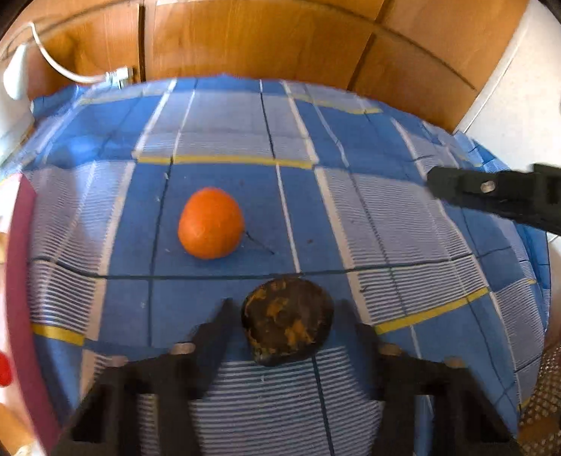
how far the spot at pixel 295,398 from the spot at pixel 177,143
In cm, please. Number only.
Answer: 22.7
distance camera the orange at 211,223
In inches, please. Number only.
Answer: 4.8
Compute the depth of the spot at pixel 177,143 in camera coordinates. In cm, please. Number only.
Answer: 19.8
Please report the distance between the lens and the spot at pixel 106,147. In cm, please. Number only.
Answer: 17.3
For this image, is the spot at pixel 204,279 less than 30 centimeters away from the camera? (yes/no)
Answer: yes
